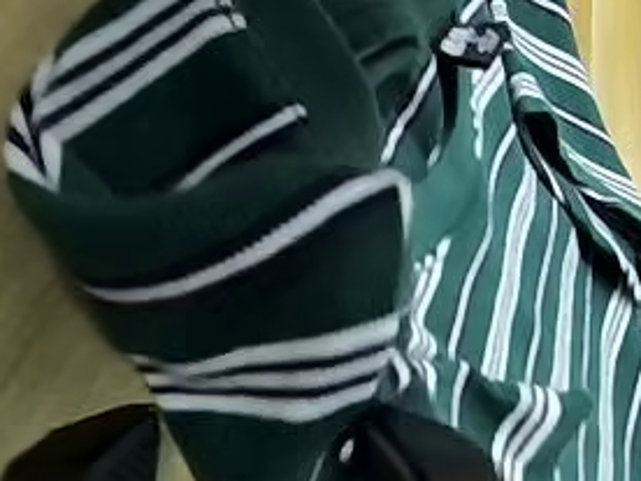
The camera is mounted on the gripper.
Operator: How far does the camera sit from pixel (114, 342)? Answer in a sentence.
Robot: From the viewpoint of this photo, pixel (114, 342) is 0.101 meters away.
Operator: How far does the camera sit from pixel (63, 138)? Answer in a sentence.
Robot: From the viewpoint of this photo, pixel (63, 138) is 0.107 meters away.
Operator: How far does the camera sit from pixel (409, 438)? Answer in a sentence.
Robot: From the viewpoint of this photo, pixel (409, 438) is 0.084 meters away.
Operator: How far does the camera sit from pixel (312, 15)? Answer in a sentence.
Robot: From the viewpoint of this photo, pixel (312, 15) is 0.136 meters away.
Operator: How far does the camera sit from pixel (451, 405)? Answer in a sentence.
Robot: From the viewpoint of this photo, pixel (451, 405) is 0.161 meters away.
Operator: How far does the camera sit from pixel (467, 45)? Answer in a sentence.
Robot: From the viewpoint of this photo, pixel (467, 45) is 0.231 meters away.
